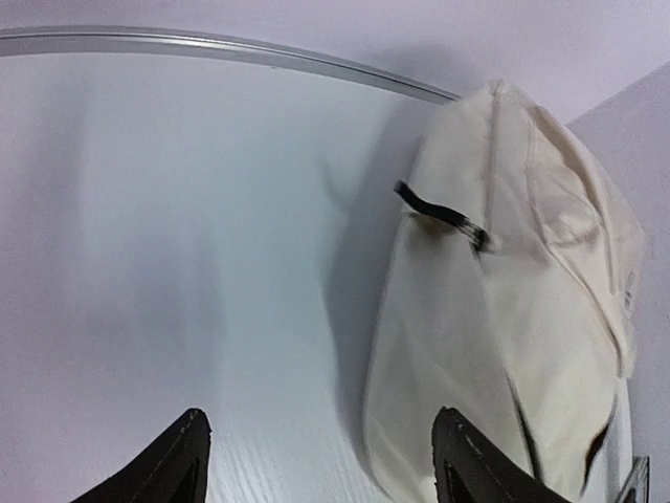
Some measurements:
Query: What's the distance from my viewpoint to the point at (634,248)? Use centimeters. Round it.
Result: About 27 cm
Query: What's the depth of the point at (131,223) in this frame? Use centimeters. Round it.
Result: About 19 cm
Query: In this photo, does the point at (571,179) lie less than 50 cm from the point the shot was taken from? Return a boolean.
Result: True
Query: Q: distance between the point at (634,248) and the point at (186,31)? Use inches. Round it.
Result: About 19 in
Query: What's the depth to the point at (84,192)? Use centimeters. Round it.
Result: About 18 cm
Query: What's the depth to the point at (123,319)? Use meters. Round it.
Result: About 0.18 m
